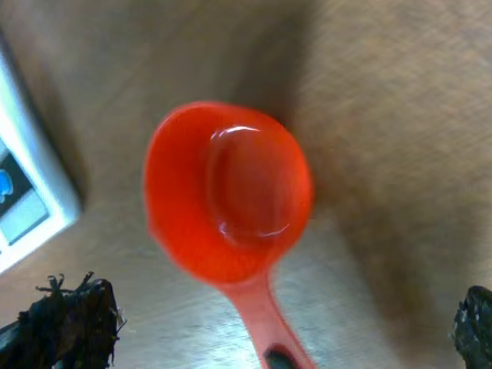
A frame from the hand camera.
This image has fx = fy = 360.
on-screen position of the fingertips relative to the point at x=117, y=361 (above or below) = above
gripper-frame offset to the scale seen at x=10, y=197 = left: 0.162 m / down: 0.027 m / forward: 0.105 m
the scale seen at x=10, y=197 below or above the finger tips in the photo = above
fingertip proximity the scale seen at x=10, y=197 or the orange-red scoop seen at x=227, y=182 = orange-red scoop
